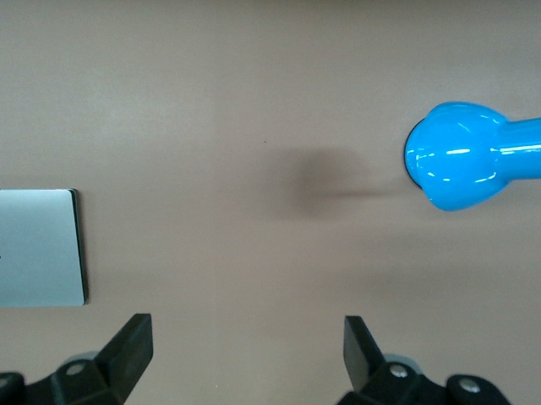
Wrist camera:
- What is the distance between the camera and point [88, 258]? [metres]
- 0.581 metres
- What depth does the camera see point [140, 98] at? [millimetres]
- 546 millimetres
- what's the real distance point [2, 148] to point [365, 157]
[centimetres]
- 62.2 centimetres
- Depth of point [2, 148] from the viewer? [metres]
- 0.555 metres
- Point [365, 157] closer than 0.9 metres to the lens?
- yes
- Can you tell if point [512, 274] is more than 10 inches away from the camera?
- yes
